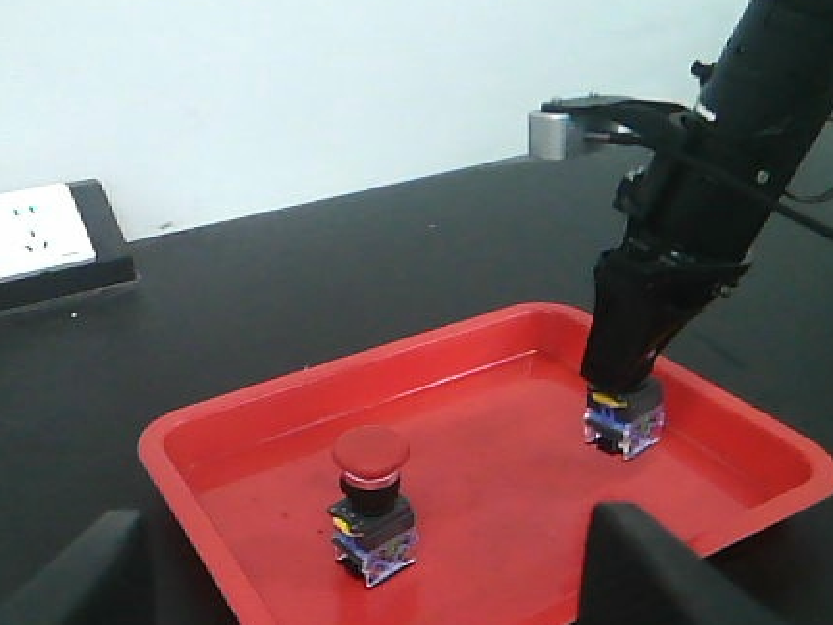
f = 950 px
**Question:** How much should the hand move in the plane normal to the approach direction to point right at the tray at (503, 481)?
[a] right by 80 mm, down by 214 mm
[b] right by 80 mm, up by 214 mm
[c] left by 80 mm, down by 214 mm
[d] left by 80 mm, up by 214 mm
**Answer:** a

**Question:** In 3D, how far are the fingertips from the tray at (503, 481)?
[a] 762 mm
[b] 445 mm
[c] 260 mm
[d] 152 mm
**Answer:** b

